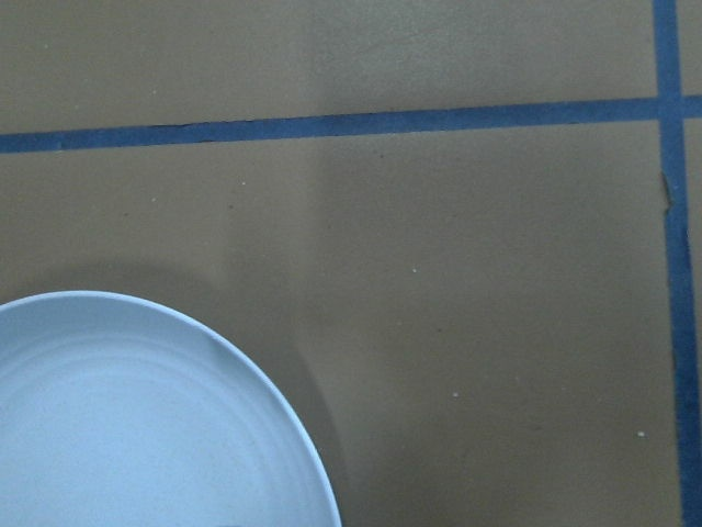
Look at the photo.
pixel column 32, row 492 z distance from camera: 23.7 cm
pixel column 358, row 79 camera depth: 23.8 cm
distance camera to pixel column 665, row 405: 21.5 cm
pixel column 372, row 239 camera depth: 23.3 cm
